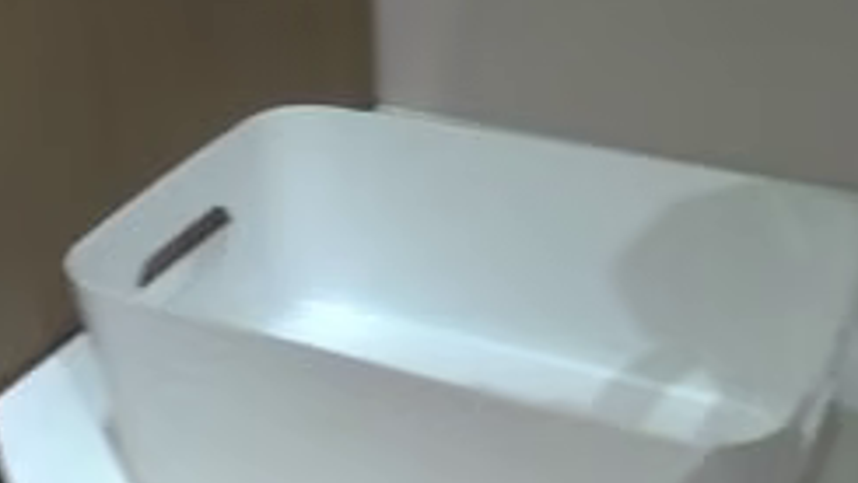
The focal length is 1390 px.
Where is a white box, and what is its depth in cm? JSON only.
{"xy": [530, 362], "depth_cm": 68.9}
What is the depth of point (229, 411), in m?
0.552
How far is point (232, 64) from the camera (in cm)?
81.8
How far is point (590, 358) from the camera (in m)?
0.679
